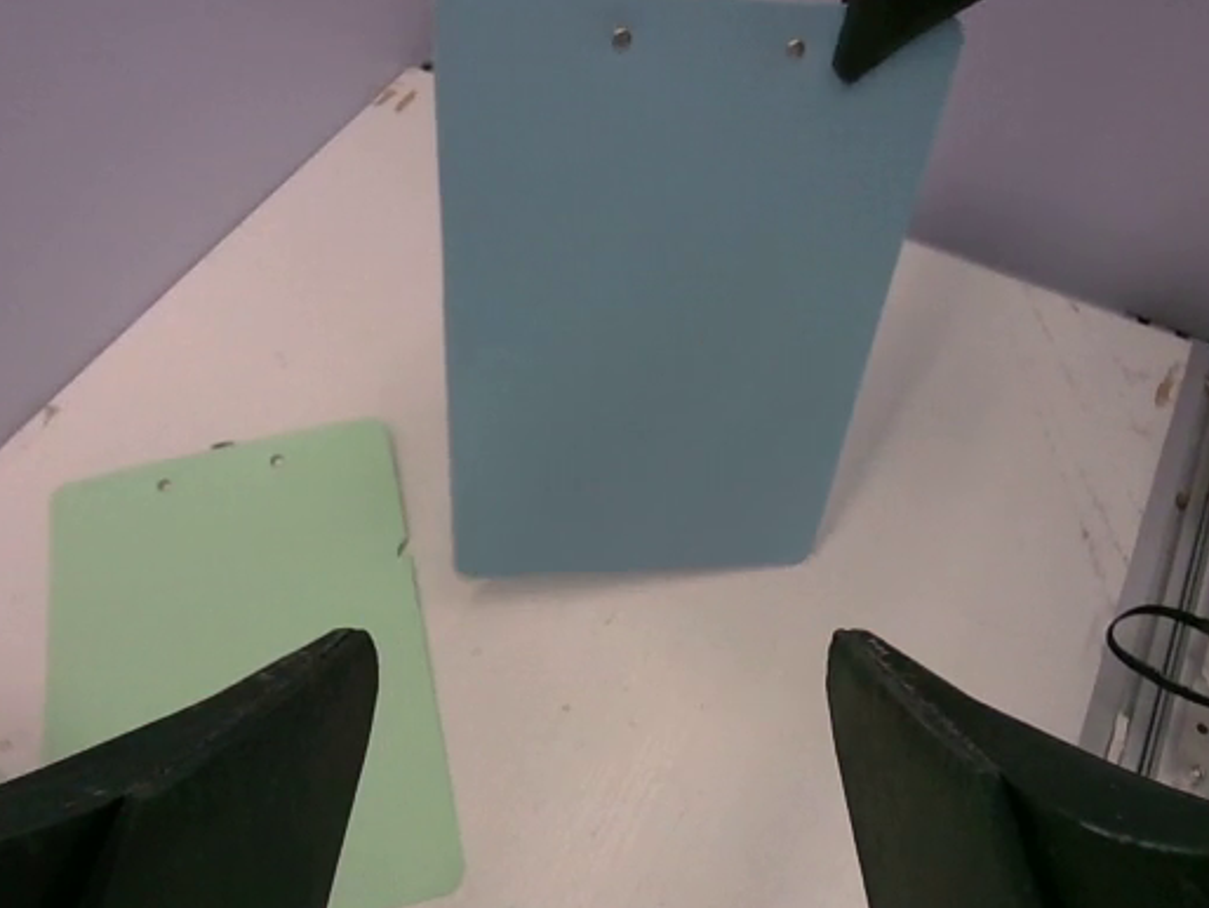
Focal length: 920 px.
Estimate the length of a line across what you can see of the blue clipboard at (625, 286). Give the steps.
Physical size: about 20.6 cm
Edge pixels: (446, 275), (880, 304)
Size in pixels = sqrt((880 - 446)^2 + (304 - 275)^2) = 435 px
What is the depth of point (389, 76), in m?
0.805
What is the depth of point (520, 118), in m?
0.352
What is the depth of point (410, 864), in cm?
48.2
